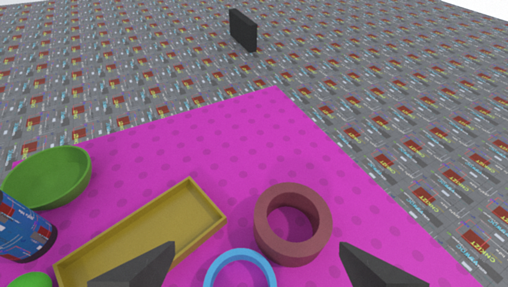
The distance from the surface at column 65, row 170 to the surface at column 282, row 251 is 41.5 centimeters.
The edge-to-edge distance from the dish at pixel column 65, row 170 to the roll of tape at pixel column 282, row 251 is 28.6 centimeters.
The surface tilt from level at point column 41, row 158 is 71 deg.
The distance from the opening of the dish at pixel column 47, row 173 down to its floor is 3.1 centimeters.
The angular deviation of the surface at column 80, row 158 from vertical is 26 deg.
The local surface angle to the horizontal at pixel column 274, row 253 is 89 deg.
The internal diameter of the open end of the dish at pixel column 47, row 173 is 11.9 centimeters.
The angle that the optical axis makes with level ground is 48 deg.
